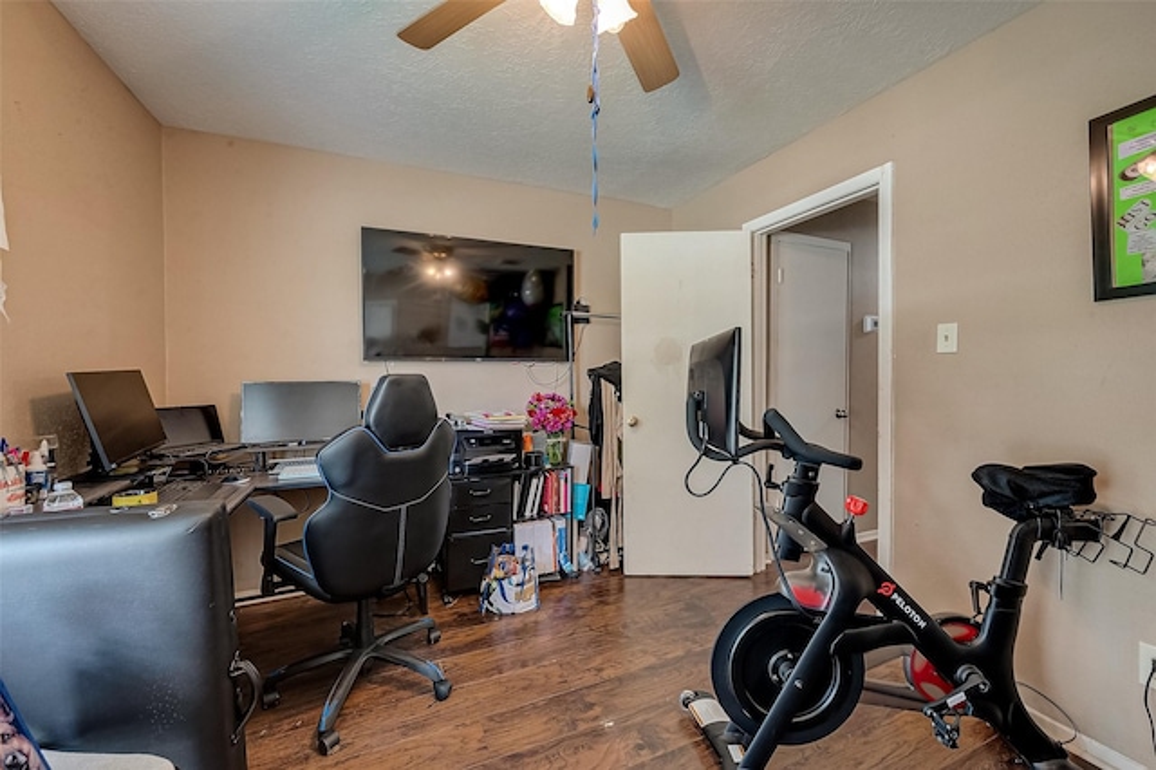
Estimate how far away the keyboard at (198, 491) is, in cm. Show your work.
Opposite edges: (159, 497), (229, 491)
Physical size ≈ 26.1 cm
Size in pixels = √((229 − 159)² + (497 − 491)²) = 70 px
Focal length ≈ 470 px
Depth = focal length × physical size / size in pixels = 470 × 26.1 / 70 = 175.2 cm
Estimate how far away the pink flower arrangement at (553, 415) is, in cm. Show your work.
Opposite edges: (525, 412), (576, 412)
Physical size ≈ 29.8 cm
Size in pixels = 576 − 525 = 51 px
Depth = focal length × physical size / size in pixels = 470 × 29.8 / 51 = 274.6 cm
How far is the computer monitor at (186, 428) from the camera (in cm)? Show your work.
Opposite edges: (162, 428), (221, 423)
Physical size ≈ 28.4 cm
Size in pixels = √((221 − 162)² + (428 − 423)²) = 59 px
Depth = focal length × physical size / size in pixels = 470 × 28.4 / 59 = 226.2 cm
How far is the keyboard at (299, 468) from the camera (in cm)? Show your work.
Opposite edges: (273, 471), (318, 467)
Physical size ≈ 19.7 cm
Size in pixels = √((318 − 273)² + (471 − 467)²) = 45 px
Depth = focal length × physical size / size in pixels = 470 × 19.7 / 45 = 205.8 cm
